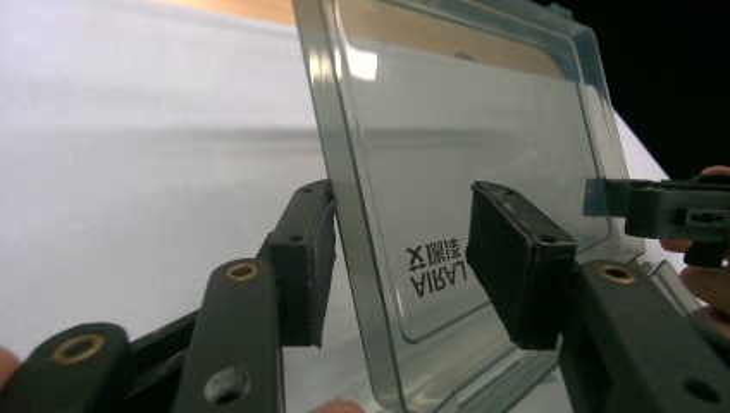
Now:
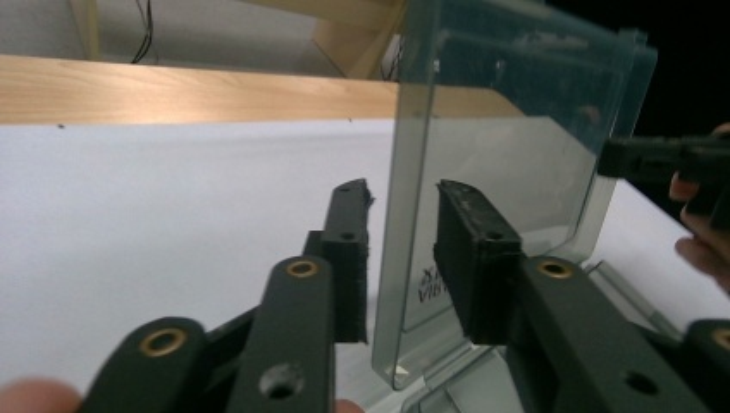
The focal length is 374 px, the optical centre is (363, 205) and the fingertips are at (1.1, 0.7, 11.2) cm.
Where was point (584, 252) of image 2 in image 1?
[634, 248]
